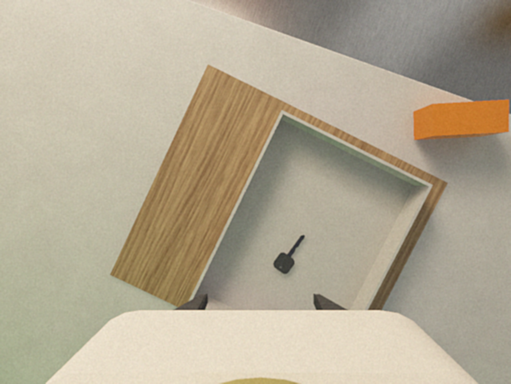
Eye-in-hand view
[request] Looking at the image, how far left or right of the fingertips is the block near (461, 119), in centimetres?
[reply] 22.2 centimetres to the right
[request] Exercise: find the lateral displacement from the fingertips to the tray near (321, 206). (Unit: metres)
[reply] 0.076 metres to the right
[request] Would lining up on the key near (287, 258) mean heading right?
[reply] yep
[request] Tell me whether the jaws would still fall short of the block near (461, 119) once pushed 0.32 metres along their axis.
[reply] nope
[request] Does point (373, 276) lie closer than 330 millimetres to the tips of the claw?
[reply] yep
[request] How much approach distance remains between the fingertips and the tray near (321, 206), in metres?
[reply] about 0.220 metres
